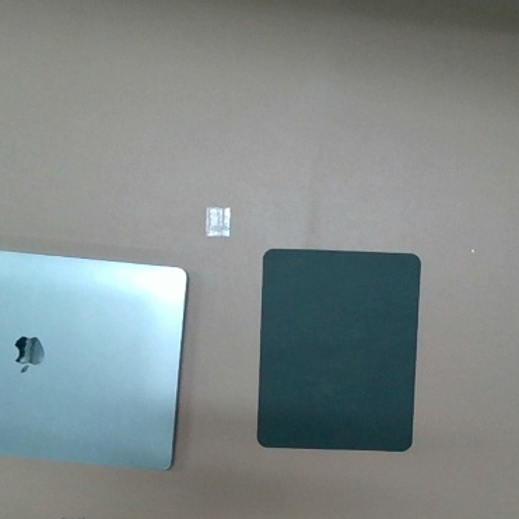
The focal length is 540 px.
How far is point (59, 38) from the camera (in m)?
0.548
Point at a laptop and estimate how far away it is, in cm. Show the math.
Position in the image: (21, 354)
Endpoints: (22, 454), (41, 255)
Apparent size = √((41 − 22)² + (454 − 255)²) = 200 px
Real size ≈ 20.8 cm
Depth = focal length × real size / apparent size = 540 × 20.8 / 200 = 56.2 cm
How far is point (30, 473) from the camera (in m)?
0.569
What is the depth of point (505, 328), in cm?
56.7
